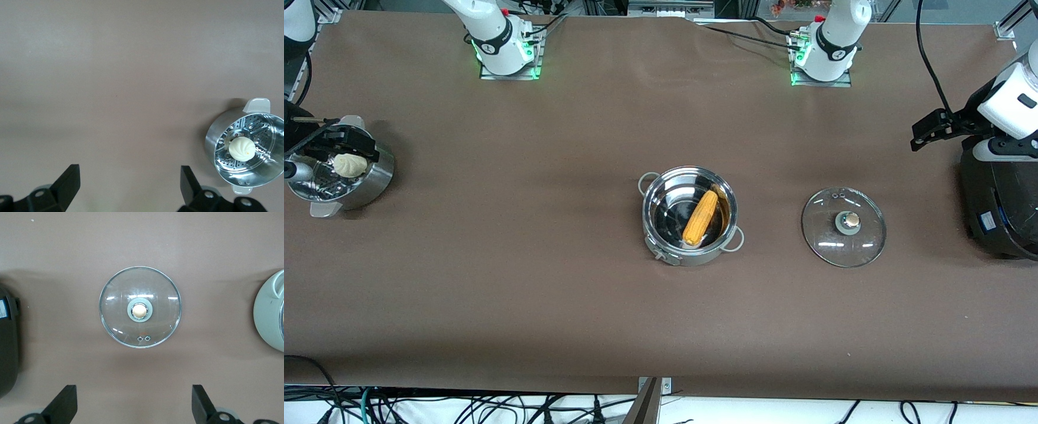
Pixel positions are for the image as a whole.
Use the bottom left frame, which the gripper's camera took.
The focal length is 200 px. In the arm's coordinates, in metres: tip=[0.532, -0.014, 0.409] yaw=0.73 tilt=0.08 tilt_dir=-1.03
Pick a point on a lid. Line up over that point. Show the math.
Lid: at (140, 308)
Where the gripper would land: (145, 315)
Offset right in the picture ≈ -0.015 m
Offset up in the picture ≈ 0.023 m
Picture right, in the arm's axes = (cos(yaw), sin(yaw)) = (cos(0.73), sin(0.73)) = (0.745, 0.667)
Picture up, in the arm's axes = (-sin(yaw), cos(yaw)) = (-0.667, 0.745)
Move = offset right × picture right + offset up × picture up = -0.015 × (0.745, 0.667) + 0.023 × (-0.667, 0.745) = (-0.027, 0.007) m
Target = tip + move = (0.532, -0.014) + (-0.027, 0.007) = (0.505, -0.007) m
Length of the move = √((-0.027)² + 0.007²) = 0.028 m
Lined up already (within 0.02 m)? 0.028 ≥ 0.02, so no
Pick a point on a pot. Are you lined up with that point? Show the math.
Pot: at (274, 314)
Where the gripper would land: (145, 315)
Offset right in the picture ≈ 0.305 m
Offset up in the picture ≈ 0.010 m
Picture right, in the arm's axes = (cos(yaw), sin(yaw)) = (cos(0.73), sin(0.73)) = (0.745, 0.667)
Picture up, in the arm's axes = (-sin(yaw), cos(yaw)) = (-0.667, 0.745)
Move = offset right × picture right + offset up × picture up = 0.305 × (0.745, 0.667) + 0.010 × (-0.667, 0.745) = (0.221, 0.211) m
Target = tip + move = (0.532, -0.014) + (0.221, 0.211) = (0.753, 0.197) m
Length of the move = √(0.221² + 0.211²) = 0.306 m
Lined up (within 0.02 m)? 0.306 ≥ 0.02, so no
